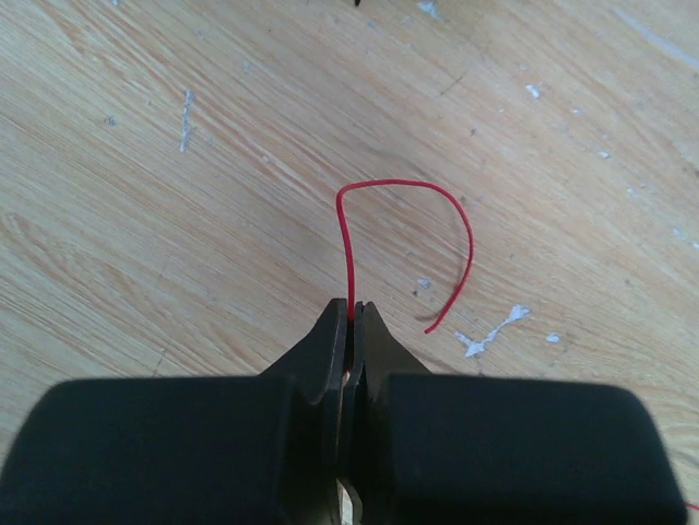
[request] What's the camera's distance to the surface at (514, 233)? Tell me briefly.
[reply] Depth: 209 mm.
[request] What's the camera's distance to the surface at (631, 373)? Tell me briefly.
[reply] Depth: 224 mm.
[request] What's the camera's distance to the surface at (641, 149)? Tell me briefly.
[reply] Depth: 233 mm.
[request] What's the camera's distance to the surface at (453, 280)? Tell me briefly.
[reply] Depth: 199 mm.
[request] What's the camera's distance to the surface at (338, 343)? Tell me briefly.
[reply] Depth: 100 mm.
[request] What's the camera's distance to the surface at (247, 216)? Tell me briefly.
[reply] Depth: 177 mm.
